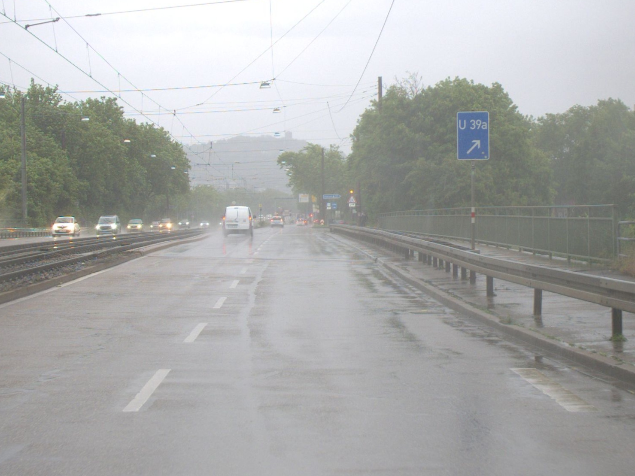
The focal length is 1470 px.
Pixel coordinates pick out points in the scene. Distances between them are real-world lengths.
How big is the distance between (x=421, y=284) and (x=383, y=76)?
3946 millimetres

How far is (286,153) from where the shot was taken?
1090 inches

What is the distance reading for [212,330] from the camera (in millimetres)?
18372

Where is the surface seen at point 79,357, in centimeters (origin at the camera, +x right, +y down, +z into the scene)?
(-248, 123, 1530)

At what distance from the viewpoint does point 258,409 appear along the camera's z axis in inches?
436

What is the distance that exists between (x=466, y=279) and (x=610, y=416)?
1665 cm

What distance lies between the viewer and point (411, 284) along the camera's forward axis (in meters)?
27.7

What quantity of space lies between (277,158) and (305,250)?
5.96 ft

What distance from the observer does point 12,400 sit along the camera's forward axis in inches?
456

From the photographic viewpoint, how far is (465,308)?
27703 mm

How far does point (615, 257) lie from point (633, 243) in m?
0.84

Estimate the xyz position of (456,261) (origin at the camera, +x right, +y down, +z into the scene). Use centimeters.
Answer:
(312, 52, 3316)

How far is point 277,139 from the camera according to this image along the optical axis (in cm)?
2774

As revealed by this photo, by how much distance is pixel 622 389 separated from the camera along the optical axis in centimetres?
1273

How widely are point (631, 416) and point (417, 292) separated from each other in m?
16.6

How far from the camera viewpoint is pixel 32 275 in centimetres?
3041

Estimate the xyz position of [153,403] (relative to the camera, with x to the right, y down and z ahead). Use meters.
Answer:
(-1.29, 1.29, 11.56)

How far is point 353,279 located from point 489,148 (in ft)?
11.6
